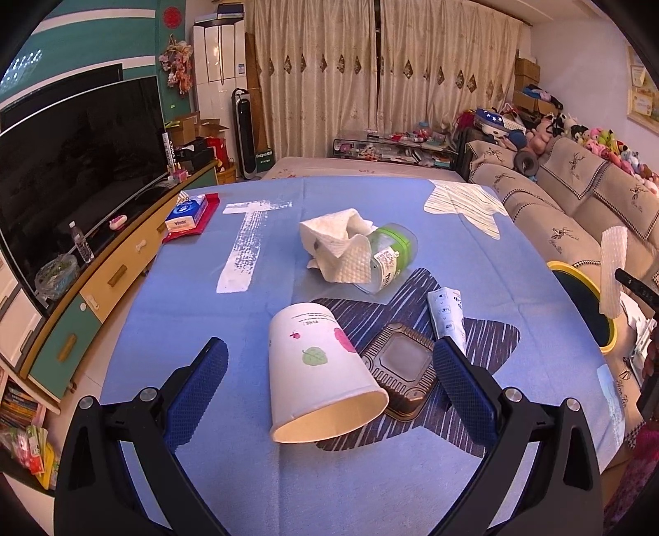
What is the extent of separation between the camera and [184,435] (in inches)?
2.38

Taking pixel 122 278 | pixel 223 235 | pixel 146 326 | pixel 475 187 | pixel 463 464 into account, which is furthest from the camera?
pixel 122 278

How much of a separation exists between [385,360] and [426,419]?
0.061 metres

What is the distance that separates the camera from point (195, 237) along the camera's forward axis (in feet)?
1.123

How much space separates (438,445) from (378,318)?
13.0 cm

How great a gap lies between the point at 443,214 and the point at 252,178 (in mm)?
2290

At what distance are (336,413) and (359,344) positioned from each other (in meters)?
0.069

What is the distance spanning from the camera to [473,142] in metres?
1.737

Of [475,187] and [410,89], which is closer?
[475,187]

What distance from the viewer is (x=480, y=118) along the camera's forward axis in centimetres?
172.3

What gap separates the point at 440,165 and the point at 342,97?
1267 mm

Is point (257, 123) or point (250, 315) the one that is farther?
point (257, 123)

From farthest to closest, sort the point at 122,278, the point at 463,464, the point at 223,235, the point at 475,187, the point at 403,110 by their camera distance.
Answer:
1. the point at 403,110
2. the point at 122,278
3. the point at 475,187
4. the point at 223,235
5. the point at 463,464

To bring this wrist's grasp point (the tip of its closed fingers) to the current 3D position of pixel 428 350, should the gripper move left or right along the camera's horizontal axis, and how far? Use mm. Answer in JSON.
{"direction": "right", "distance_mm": 78}

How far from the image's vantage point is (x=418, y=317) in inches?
9.30

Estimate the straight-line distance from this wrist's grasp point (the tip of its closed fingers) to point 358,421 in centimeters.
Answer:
7.6

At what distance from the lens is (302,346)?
0.489 feet

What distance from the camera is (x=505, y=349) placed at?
7.91 inches

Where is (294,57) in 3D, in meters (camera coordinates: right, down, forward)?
(-0.338, -2.226, 1.912)

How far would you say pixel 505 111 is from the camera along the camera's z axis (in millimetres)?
1759

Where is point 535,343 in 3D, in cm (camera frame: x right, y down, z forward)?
(22.9, 7.8, 20.0)

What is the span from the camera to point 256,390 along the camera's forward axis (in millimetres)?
182

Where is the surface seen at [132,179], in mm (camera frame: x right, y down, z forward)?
(-1349, -637, 1285)

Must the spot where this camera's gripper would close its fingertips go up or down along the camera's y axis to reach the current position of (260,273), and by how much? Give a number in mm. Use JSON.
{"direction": "up", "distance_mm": 33}

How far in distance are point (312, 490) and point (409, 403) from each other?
92mm

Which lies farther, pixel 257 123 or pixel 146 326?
pixel 257 123

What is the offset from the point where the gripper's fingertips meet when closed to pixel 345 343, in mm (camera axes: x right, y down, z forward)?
(12, 10, 25)
